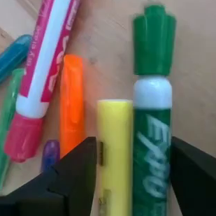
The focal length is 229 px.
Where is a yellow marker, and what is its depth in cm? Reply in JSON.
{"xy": [114, 164], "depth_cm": 9.7}
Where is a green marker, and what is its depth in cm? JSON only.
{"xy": [151, 118], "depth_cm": 8.9}
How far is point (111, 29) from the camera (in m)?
0.108
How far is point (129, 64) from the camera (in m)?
0.106
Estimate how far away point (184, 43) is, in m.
0.098
